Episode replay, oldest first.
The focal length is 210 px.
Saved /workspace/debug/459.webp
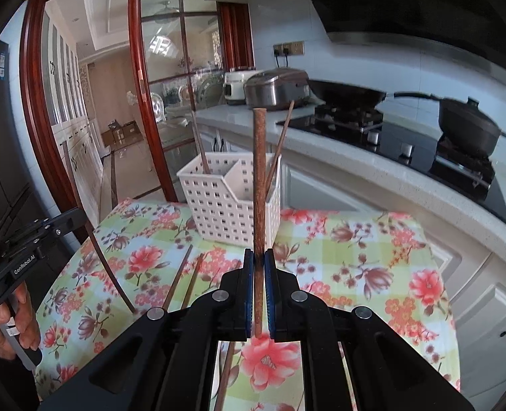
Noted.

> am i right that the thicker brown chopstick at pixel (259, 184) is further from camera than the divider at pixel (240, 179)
No
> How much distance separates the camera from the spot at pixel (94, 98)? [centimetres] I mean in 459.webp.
About 361.0 centimeters
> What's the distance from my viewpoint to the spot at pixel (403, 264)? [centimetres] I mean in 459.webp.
About 28.3 centimeters
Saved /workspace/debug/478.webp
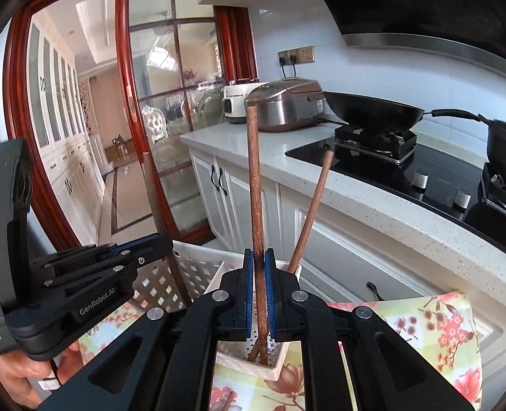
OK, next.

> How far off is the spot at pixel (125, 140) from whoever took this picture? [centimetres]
About 457.4 centimeters
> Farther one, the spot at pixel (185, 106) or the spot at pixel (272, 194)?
The spot at pixel (185, 106)
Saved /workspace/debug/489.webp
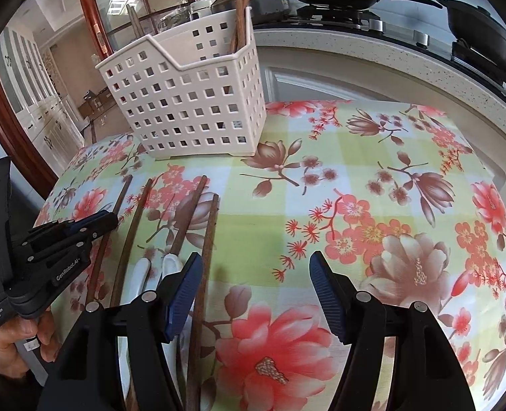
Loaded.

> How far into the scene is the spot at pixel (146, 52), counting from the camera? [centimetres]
About 11.9 centimeters
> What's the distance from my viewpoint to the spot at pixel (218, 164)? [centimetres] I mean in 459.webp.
About 36.0 centimeters
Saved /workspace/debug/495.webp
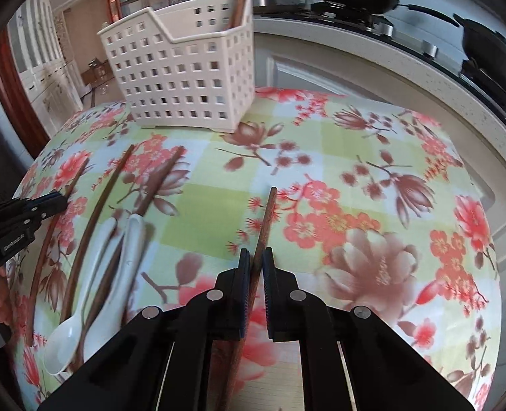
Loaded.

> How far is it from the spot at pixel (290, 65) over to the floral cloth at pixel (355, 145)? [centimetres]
About 35.9 centimeters
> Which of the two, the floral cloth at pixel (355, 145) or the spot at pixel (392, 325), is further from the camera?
The floral cloth at pixel (355, 145)
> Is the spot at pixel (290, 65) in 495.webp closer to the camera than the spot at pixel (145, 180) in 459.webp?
Yes
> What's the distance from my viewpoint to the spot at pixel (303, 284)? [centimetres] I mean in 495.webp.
About 11.9 centimeters
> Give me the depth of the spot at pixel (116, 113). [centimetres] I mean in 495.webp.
About 27.5 centimeters
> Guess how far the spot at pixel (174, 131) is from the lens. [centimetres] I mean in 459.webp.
About 133.5 centimeters
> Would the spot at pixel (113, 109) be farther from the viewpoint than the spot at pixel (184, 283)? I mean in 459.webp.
Yes
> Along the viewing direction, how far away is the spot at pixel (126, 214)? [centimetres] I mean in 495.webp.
About 15.6 centimeters
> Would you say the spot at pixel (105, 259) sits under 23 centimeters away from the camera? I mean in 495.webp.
Yes
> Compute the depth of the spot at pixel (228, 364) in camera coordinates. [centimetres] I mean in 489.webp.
About 10.1 centimeters
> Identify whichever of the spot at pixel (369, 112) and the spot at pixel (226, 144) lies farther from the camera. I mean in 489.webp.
The spot at pixel (369, 112)
